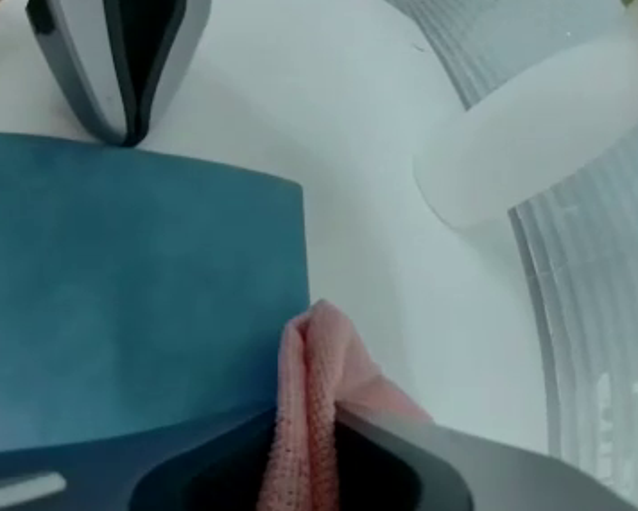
Between point (183, 251) and the pink cloth at pixel (296, 445), the object deeper in the scene is point (183, 251).
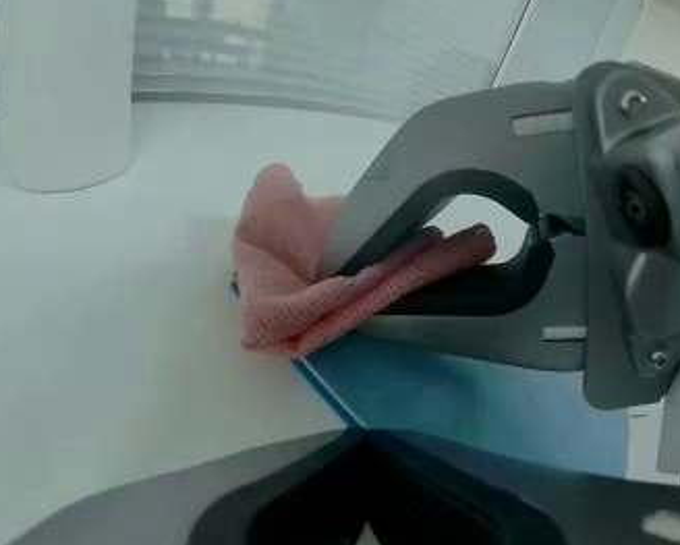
Between point (272, 374) and point (515, 98), the object deeper in the scene is point (272, 374).
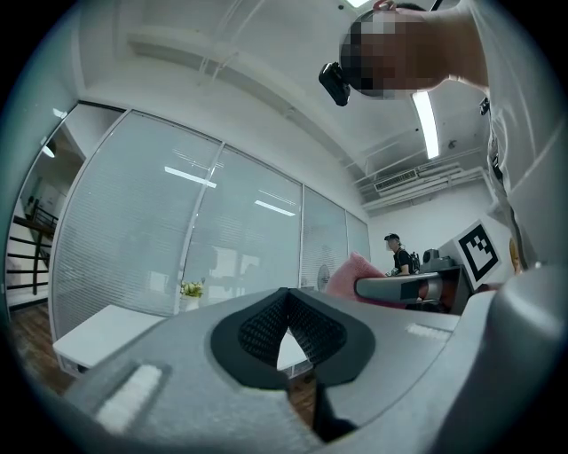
Between point (319, 119) and the cloth at pixel (348, 275), the object deeper in the scene is point (319, 119).
